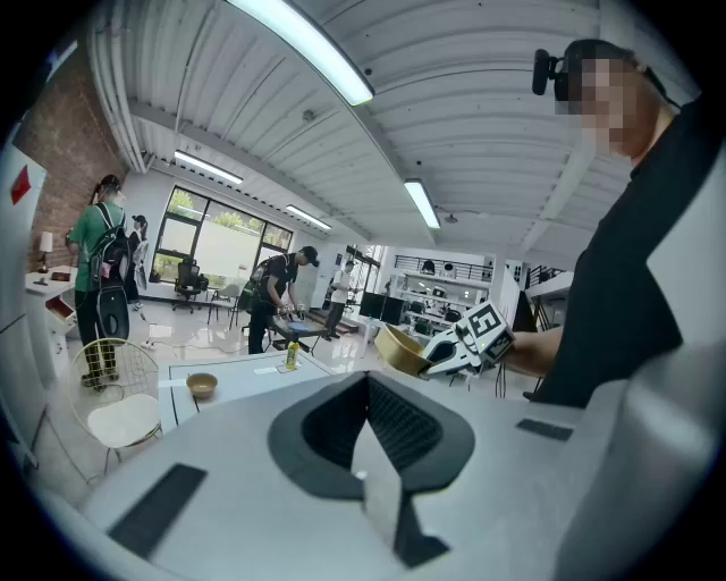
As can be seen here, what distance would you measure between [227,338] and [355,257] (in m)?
3.534

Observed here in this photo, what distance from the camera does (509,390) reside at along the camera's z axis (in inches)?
100.12

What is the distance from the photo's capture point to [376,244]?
4.558m

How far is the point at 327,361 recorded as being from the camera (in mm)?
2578

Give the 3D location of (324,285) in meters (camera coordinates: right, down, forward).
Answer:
(-1.175, -0.108, 4.986)

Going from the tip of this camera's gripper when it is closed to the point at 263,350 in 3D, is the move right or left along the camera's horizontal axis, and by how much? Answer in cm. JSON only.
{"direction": "left", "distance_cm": 141.7}

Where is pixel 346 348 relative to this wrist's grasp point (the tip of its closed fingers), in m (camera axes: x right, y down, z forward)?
(-0.370, 1.145, 3.188)

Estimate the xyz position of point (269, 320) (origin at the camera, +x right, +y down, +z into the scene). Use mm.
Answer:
(-1112, 369, 1833)

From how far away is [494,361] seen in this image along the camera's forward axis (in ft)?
0.828

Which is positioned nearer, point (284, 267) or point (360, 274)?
point (284, 267)

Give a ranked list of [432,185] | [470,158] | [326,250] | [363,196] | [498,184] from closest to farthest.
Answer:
1. [470,158]
2. [498,184]
3. [432,185]
4. [363,196]
5. [326,250]

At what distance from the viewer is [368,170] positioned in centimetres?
209.4

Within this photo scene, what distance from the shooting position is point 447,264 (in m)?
3.400

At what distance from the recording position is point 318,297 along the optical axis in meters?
4.927

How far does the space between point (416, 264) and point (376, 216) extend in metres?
2.043

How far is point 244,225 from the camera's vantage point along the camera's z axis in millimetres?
3737

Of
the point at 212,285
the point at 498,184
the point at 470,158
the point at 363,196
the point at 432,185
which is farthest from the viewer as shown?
the point at 212,285

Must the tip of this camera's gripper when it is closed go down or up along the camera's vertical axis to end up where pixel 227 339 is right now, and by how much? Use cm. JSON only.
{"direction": "down", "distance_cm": 74.6}

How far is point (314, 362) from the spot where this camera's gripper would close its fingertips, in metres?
0.992

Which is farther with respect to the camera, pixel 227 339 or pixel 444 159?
pixel 227 339

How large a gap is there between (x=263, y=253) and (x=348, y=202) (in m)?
2.833

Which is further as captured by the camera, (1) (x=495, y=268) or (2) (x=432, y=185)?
(1) (x=495, y=268)

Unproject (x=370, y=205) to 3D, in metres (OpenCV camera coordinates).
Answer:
(0.109, -1.597, 3.095)

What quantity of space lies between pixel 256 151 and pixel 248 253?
9.222ft

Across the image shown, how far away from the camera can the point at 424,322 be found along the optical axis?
343.6cm

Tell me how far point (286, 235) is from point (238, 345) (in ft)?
11.610

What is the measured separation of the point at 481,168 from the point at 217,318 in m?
4.842
